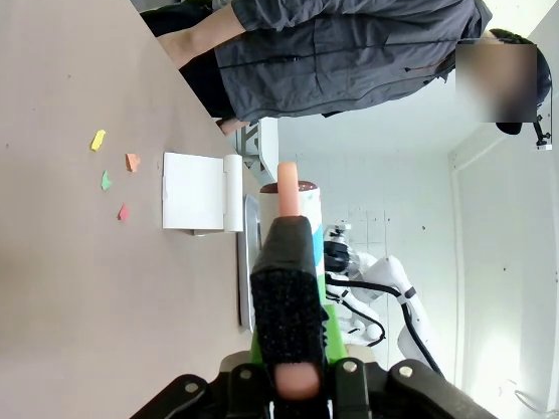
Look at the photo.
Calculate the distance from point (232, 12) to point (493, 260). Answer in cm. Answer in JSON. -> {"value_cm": 324.6}
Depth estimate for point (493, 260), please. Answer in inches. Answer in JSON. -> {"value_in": 116.8}
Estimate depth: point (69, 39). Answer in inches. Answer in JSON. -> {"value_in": 10.1}
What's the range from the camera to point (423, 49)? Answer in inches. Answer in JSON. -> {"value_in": 27.6}
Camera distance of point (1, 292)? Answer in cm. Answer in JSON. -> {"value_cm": 18.4}
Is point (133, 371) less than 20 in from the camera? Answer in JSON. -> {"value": true}
